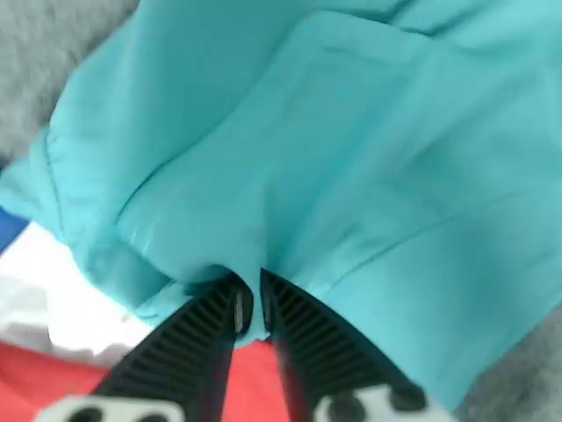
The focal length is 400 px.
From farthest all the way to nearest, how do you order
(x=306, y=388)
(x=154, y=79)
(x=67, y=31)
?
(x=67, y=31), (x=154, y=79), (x=306, y=388)

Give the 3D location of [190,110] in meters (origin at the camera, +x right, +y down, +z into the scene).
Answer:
(-0.032, -0.036, 0.142)

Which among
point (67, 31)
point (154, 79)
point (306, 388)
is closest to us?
point (306, 388)

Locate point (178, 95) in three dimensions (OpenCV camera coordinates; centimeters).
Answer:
(-3.5, -4.1, 13.9)

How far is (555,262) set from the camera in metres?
0.17

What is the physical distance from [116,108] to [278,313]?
0.291 ft

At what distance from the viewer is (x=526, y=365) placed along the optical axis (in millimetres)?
210

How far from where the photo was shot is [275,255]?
147mm

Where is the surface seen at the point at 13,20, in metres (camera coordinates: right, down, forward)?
(-0.108, -0.077, 0.159)

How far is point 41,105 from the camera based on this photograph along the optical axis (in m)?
0.17

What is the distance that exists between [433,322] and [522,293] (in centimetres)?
4.2

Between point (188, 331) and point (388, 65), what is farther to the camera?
point (388, 65)

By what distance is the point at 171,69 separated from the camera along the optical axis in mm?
136

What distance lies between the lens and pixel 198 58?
0.14 m

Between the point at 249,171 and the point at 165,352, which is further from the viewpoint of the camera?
the point at 249,171

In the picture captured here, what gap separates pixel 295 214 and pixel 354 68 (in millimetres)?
60

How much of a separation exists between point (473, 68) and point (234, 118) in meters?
0.09

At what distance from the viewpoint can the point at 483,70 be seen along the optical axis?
152 millimetres

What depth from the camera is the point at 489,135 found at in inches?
6.29

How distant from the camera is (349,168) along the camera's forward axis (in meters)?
0.15

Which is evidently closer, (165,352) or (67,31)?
(165,352)

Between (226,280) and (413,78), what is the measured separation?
0.332 ft

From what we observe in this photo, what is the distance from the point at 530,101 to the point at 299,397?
146 mm
